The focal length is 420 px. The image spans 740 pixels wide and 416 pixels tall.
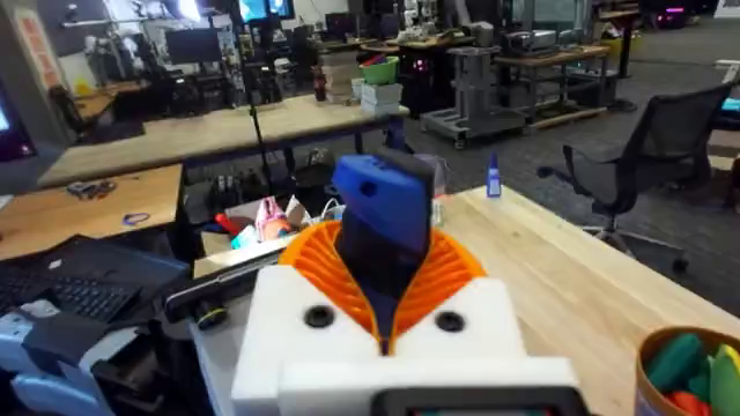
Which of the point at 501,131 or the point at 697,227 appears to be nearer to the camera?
the point at 697,227

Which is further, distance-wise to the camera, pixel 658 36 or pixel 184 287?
pixel 658 36

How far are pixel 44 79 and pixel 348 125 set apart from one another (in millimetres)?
2084

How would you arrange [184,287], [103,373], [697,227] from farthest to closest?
1. [697,227]
2. [103,373]
3. [184,287]

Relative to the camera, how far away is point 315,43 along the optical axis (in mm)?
4543

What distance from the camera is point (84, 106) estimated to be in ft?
13.444

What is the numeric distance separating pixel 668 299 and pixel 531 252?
229 millimetres

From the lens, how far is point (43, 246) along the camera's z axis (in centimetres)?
127.8

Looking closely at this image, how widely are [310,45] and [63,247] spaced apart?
13.196 ft

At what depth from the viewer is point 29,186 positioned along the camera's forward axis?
1.846 meters

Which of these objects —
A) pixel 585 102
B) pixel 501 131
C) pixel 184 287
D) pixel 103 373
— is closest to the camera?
pixel 184 287

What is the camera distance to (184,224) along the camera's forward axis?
1.523 m

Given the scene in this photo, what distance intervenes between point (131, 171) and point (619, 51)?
5.429m

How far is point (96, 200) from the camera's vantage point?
5.210 ft

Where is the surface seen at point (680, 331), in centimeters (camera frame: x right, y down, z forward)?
(34.6, 14.6, 47.9)

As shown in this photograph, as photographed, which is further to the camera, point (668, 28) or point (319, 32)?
point (668, 28)

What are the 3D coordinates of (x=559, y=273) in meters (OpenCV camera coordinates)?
(0.326, 0.126, 0.750)

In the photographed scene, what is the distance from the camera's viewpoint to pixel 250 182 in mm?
3031

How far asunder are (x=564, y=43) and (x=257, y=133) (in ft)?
11.374

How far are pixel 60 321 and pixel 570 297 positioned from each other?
2.259 feet

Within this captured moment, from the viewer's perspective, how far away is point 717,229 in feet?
7.516

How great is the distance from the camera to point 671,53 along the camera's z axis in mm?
5517

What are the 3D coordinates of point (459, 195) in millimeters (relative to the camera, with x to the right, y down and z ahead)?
(214, -16, 1072)
